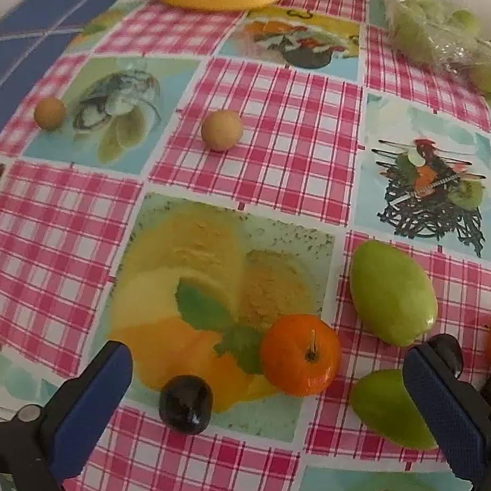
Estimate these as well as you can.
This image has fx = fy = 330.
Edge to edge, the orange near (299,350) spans 3.5 cm.
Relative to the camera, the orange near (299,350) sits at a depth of 13.1 cm.
